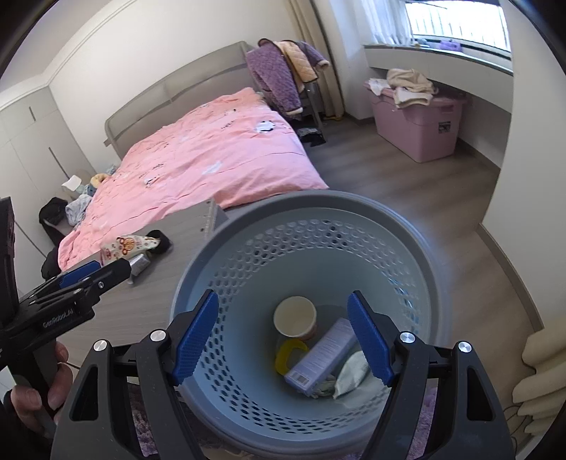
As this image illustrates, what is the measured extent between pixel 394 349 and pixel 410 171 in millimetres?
1418

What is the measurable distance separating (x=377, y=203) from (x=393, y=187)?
1.100 m

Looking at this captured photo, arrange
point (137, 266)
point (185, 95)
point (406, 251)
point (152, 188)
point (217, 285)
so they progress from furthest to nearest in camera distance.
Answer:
point (185, 95), point (152, 188), point (137, 266), point (217, 285), point (406, 251)

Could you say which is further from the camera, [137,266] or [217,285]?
[137,266]

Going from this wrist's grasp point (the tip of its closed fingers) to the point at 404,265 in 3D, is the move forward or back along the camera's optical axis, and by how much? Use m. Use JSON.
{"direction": "forward", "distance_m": 0.063}

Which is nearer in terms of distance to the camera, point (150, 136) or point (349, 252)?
point (349, 252)

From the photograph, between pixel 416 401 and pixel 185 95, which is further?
pixel 185 95

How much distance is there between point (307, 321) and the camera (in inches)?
12.97

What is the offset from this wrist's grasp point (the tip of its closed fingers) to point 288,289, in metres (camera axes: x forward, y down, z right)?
(0.223, 0.050, 0.008)

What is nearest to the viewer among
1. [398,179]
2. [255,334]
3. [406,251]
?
[406,251]

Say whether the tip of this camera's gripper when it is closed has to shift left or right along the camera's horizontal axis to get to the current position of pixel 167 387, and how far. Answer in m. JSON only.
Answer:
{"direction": "left", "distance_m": 0.036}

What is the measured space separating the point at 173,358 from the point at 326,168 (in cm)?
149.2

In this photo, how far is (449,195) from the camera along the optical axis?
945 millimetres

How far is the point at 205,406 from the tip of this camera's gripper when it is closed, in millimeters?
122

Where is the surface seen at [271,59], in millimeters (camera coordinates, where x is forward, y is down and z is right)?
(1047, -1136, -78)

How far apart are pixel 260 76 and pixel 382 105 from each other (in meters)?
0.871

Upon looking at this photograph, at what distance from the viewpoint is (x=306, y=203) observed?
246mm

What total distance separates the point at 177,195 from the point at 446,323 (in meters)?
0.755

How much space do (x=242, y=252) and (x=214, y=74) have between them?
7.264ft

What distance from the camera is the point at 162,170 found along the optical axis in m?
0.897

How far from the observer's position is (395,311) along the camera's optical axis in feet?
0.733

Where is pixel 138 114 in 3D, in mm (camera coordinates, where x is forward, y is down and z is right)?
(1719, -1351, -1601)

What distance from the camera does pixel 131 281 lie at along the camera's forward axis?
28.9 centimetres

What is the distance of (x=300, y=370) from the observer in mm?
286

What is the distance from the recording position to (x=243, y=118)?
0.905 meters

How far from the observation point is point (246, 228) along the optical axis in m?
0.258

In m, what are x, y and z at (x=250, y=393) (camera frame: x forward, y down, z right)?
(0.207, 0.186, -0.039)
